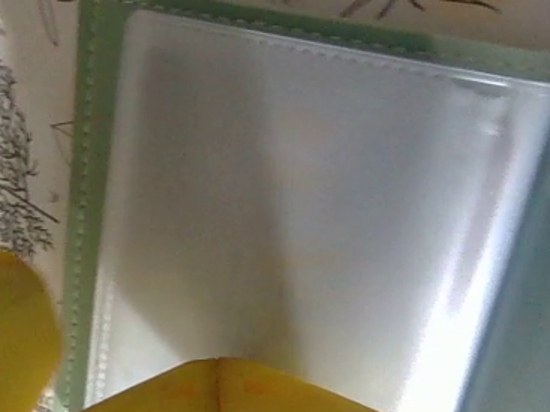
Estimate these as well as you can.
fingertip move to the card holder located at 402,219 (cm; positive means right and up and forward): 3, 3, 0
